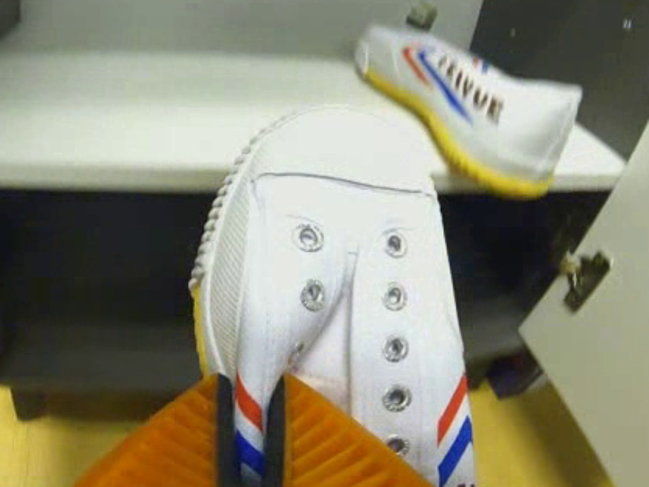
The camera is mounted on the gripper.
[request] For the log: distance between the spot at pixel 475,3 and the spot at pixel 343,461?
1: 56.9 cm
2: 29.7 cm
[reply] 2
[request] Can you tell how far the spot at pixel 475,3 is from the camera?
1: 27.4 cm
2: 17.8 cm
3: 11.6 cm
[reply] 1
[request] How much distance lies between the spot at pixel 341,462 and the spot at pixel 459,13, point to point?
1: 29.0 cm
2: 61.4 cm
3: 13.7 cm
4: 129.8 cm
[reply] 1
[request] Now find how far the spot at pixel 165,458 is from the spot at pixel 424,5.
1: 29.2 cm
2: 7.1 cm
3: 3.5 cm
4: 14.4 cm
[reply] 1
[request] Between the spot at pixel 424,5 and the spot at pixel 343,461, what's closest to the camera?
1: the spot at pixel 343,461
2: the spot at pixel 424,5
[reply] 1
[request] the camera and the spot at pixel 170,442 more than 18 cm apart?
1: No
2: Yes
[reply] 1
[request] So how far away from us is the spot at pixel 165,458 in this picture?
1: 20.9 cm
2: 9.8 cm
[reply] 2
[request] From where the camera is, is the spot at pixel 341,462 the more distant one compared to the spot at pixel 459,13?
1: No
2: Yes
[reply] 1
